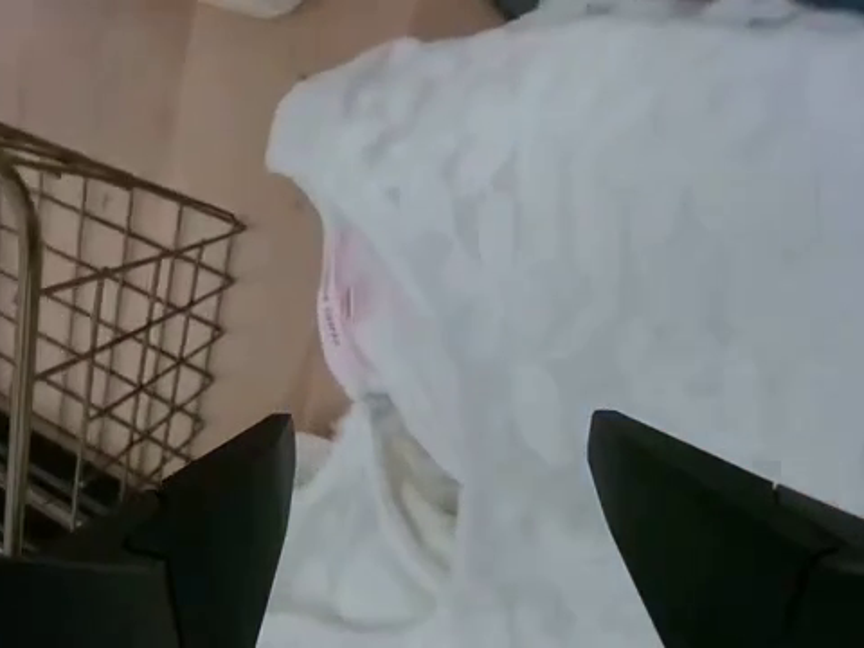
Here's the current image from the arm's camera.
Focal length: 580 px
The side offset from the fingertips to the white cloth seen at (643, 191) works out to 77 mm right.
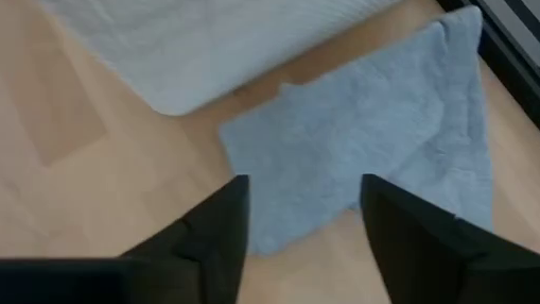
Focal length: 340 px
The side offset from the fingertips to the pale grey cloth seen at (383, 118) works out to 72 mm right.
